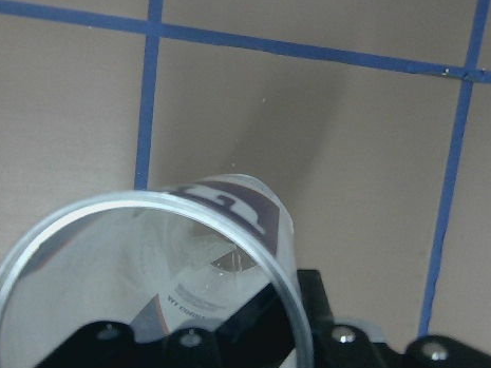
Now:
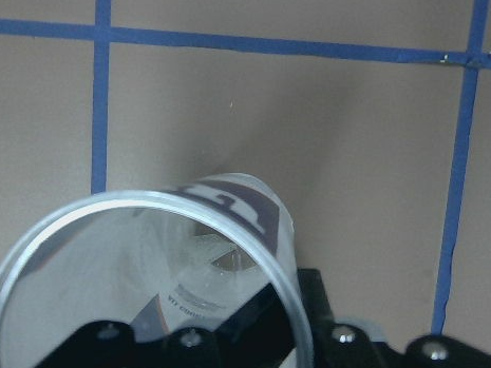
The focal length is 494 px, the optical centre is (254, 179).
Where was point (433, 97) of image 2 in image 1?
[434, 106]
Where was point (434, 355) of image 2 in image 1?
on the gripper
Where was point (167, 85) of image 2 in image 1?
[208, 79]
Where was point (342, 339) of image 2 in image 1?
on the gripper
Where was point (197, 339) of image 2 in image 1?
on the gripper
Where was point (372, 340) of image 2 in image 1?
on the gripper
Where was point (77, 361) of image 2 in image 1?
on the gripper
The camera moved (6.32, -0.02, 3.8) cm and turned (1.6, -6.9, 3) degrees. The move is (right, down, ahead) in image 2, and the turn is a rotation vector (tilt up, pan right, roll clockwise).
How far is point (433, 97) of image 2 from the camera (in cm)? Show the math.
Match in image 1: (434, 106)
Lens distortion: small
Corrected for the turn = (434, 106) rotated by (-1.6, 6.9, -3) degrees = (500, 105)
Shift in x = 500 - 433 = 67 px
Pixels from centre = 500 - 254 = 246 px
Depth = (focal length · move right - pixels from centre · move ahead) / shift = (494 · 6.32 - 246 · 3.8) / 67 = (3122.08 - 934.8) / 67 = 2187.28 / 67 = 32.6 cm
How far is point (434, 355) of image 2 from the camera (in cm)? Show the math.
Match in image 1: it moves with the camera, so can't triangulate
Depth ≈ 10.5 cm
